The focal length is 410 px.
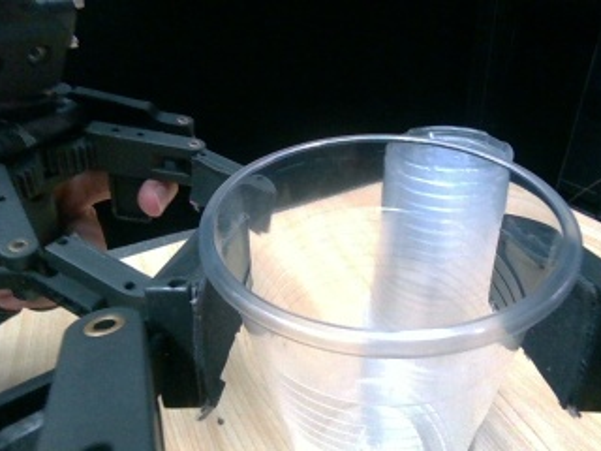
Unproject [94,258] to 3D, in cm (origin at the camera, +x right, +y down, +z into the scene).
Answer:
(-6.0, 1.0, 12.3)

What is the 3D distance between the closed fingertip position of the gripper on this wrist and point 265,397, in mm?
206

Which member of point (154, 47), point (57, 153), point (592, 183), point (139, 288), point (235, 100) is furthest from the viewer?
point (592, 183)

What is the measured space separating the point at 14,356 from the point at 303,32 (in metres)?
0.780

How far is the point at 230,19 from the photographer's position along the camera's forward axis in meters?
0.787

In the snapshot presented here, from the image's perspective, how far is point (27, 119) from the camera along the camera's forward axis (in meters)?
0.170

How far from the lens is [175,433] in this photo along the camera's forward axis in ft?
0.874

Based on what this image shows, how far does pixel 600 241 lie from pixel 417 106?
860 mm

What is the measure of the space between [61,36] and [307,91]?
2.647 feet

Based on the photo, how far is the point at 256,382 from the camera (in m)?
0.292

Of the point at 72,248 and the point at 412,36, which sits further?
the point at 412,36

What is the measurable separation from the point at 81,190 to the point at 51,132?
0.039 meters

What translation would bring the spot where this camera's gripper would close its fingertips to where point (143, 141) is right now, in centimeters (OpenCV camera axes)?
(-8.3, -4.1, 6.4)

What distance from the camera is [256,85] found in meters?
0.867

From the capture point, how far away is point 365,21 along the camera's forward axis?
37.40 inches

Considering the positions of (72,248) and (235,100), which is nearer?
(72,248)

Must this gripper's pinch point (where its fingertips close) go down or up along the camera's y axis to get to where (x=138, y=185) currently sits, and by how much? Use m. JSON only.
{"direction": "up", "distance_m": 0.025}

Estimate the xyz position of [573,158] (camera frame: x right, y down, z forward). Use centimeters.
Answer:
(91.2, -22.3, 128.8)

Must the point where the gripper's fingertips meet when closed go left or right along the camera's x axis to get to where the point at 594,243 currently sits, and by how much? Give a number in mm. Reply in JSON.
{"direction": "right", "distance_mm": 280}

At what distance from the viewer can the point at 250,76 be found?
0.852m

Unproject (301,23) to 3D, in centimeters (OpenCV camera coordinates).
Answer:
(0.3, -42.8, 86.3)

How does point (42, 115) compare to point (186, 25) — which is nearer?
point (42, 115)

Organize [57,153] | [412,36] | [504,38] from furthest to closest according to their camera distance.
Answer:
[504,38]
[412,36]
[57,153]

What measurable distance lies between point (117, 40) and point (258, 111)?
0.293 metres

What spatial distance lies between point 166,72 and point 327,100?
0.378 metres

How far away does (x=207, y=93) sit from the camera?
0.819 m

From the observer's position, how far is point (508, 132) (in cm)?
135.1
